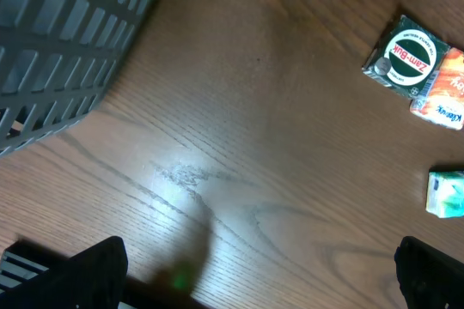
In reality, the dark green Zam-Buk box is 0.07 m wide.
